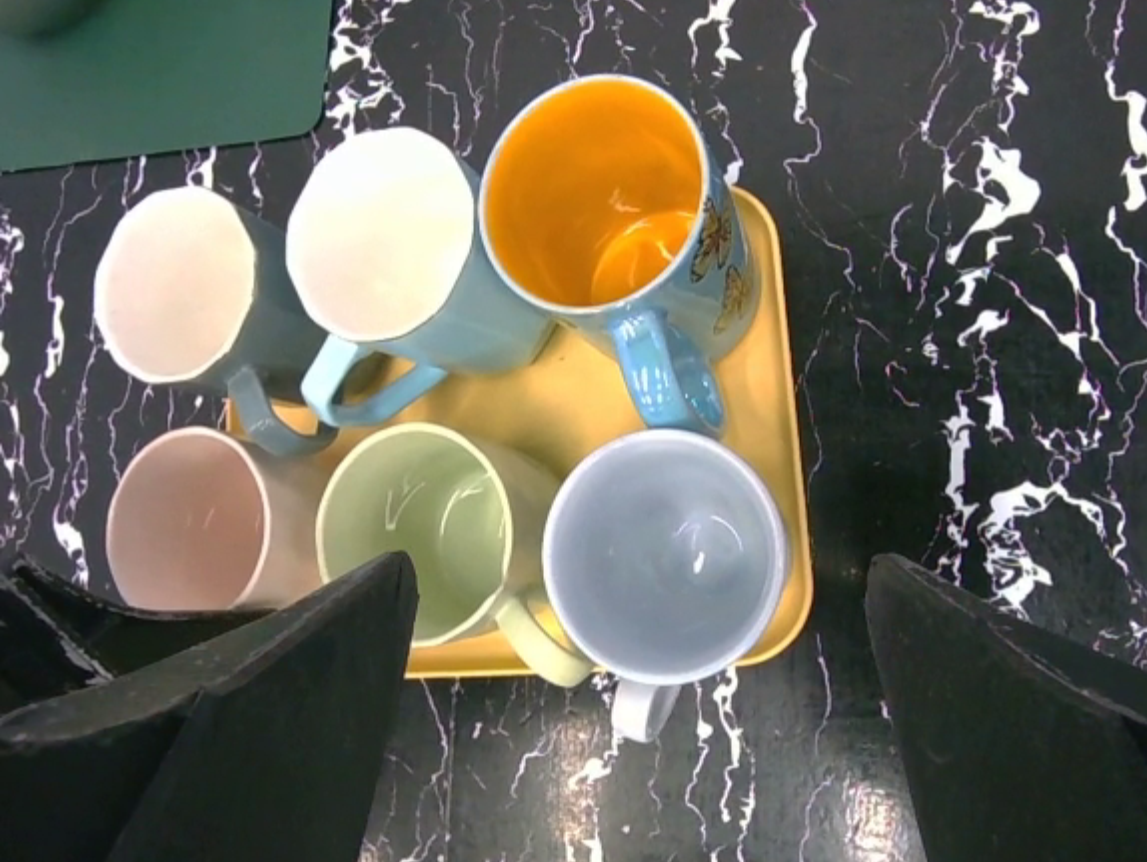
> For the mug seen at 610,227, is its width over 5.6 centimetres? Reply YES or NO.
YES
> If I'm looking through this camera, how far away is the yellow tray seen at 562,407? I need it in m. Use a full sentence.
The distance from the camera to the yellow tray seen at 562,407 is 0.385 metres.
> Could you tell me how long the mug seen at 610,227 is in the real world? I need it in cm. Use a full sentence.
The longest side of the mug seen at 610,227 is approximately 13.0 centimetres.
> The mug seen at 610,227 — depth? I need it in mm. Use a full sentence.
The mug seen at 610,227 is at a depth of 361 millimetres.
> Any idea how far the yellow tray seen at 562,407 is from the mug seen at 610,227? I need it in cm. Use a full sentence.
The distance of the yellow tray seen at 562,407 from the mug seen at 610,227 is about 8.8 centimetres.
